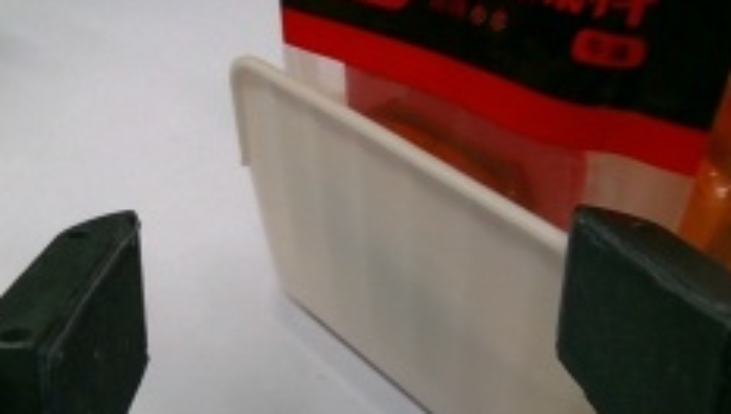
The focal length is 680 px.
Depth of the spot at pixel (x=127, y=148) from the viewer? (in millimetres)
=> Around 297 mm.
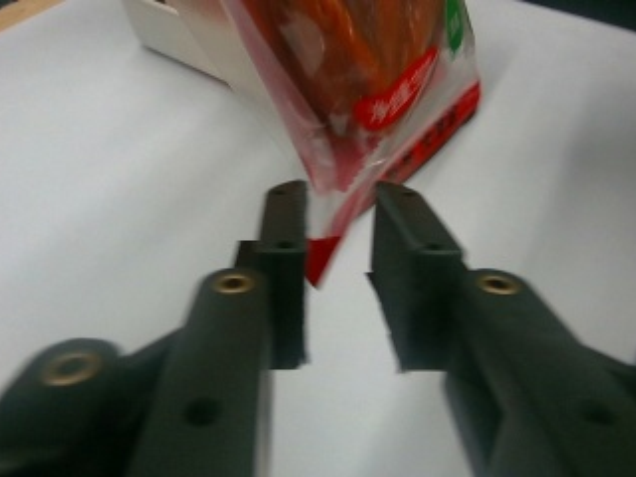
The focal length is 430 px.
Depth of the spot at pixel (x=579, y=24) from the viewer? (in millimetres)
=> Around 393 mm.
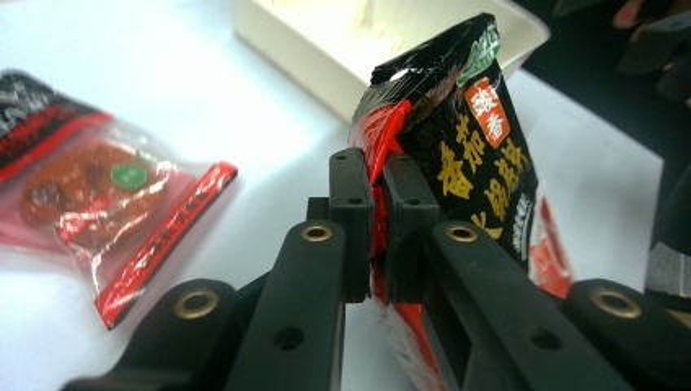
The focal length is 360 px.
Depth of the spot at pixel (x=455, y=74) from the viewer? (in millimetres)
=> Around 144 mm.
